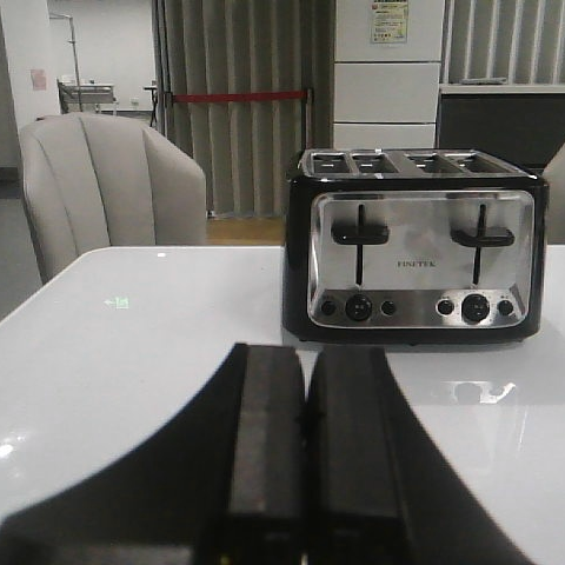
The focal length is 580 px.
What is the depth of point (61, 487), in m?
0.394
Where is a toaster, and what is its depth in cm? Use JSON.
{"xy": [414, 246], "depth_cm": 56.0}
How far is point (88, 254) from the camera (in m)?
0.902
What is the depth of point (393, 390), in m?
0.099
